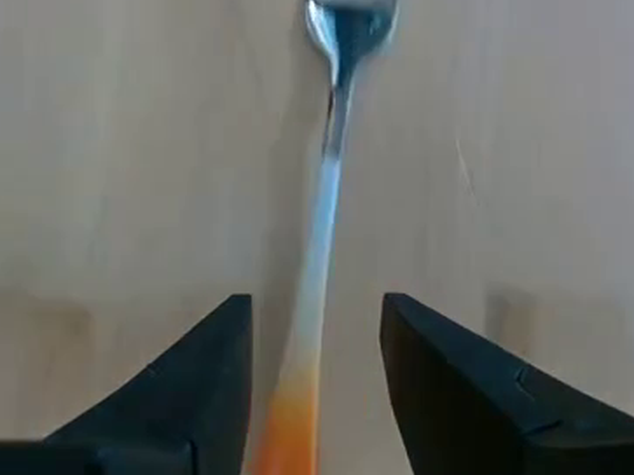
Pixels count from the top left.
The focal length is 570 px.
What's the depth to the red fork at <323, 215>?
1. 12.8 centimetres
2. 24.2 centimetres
1
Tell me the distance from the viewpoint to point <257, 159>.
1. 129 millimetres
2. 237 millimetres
1
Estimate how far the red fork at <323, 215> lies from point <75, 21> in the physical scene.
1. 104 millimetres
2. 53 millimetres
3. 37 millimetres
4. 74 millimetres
4
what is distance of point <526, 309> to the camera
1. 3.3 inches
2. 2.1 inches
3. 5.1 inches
3
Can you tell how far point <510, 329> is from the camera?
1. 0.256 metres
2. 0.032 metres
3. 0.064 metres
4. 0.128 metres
4
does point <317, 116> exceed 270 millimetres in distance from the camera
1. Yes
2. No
2
